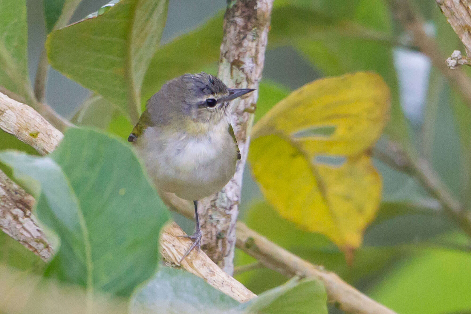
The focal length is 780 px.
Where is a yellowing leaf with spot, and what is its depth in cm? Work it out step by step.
Location: (324, 154)
Endpoints: (312, 231), (335, 78)
Apparent size = sqrt((335 - 312)^2 + (231 - 78)^2) = 155 px
Actual size ≈ 6.5 cm
Distance = focal length * actual size / apparent size = 780 * 6.5 / 155 = 32.7 cm
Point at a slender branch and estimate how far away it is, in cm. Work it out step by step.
Location: (290, 264)
Endpoints: (162, 194), (392, 311)
Apparent size = sqrt((392 - 162)^2 + (311 - 194)^2) = 258 px
Actual size ≈ 9.6 cm
Distance = focal length * actual size / apparent size = 780 * 9.6 / 258 = 29.0 cm
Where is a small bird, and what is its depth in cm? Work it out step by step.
Location: (189, 138)
Endpoints: (180, 261), (191, 75)
Apparent size = sqrt((191 - 180)^2 + (261 - 75)^2) = 186 px
Actual size ≈ 7.6 cm
Distance = focal length * actual size / apparent size = 780 * 7.6 / 186 = 31.9 cm
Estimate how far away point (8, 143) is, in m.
0.271
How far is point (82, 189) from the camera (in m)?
0.191
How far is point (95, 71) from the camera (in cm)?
27.7
